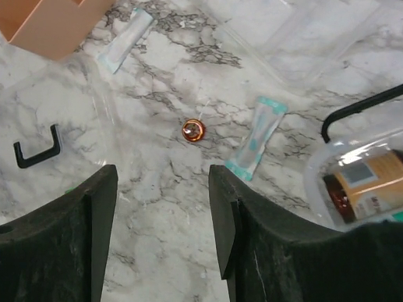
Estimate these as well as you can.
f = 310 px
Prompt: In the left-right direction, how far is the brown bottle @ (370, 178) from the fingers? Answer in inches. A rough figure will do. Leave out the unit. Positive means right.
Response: +7

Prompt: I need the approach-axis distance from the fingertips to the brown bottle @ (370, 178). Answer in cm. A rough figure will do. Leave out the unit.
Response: 4

